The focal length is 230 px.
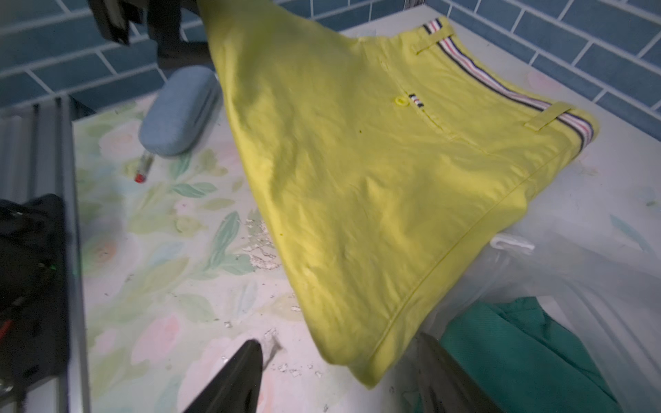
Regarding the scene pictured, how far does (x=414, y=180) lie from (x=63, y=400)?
1.101 feet

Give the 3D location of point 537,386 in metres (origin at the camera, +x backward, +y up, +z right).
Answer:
(-0.165, -0.115, 0.146)

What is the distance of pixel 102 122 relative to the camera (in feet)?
1.133

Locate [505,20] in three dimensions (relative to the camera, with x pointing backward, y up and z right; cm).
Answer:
(-44.5, 34.6, 33.0)

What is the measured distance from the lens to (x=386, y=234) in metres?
0.164

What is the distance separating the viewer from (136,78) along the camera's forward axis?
401 millimetres

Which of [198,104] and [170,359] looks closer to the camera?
[170,359]

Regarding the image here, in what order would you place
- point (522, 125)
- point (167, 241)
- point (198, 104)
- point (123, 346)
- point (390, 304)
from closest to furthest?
point (390, 304) < point (123, 346) < point (522, 125) < point (167, 241) < point (198, 104)

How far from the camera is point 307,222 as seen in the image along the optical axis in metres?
0.152

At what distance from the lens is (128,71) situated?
389 mm

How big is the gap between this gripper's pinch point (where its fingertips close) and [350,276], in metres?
0.049

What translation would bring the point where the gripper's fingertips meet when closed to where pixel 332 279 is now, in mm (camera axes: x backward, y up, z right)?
(-41, 14, -1)

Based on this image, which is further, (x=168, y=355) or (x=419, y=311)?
(x=168, y=355)

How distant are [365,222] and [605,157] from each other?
38.5cm

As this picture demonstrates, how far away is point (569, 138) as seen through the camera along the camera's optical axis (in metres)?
0.216

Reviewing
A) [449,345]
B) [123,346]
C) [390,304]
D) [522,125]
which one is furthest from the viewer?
[522,125]

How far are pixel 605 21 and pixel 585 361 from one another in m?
0.457

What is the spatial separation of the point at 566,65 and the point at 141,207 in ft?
2.253

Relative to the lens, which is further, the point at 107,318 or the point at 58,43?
the point at 58,43

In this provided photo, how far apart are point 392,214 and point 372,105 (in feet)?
0.419

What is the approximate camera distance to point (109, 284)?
234 millimetres

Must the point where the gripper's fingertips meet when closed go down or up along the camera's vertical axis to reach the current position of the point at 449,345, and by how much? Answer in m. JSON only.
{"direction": "down", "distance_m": 0.048}

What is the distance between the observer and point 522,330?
0.184 meters

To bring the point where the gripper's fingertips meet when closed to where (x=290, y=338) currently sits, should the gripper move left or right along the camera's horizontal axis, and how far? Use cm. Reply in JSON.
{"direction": "left", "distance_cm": 3.9}

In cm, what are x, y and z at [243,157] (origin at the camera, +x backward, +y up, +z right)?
(-16.9, 3.8, -6.5)

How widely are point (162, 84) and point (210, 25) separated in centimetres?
33.1

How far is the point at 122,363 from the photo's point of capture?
0.664ft
